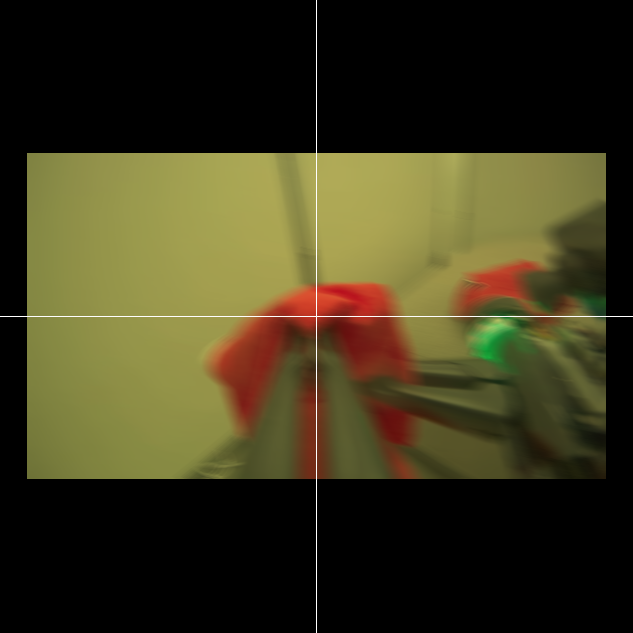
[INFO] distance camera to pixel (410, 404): 0.105 meters
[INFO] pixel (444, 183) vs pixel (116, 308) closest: Pixel (116, 308)
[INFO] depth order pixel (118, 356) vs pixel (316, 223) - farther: Pixel (316, 223)
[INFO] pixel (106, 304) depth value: 0.383 meters
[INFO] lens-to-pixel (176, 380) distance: 0.490 meters
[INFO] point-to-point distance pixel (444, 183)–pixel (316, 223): 1.065 meters
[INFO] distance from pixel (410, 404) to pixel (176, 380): 0.541 meters
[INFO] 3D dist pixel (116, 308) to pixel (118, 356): 0.094 meters
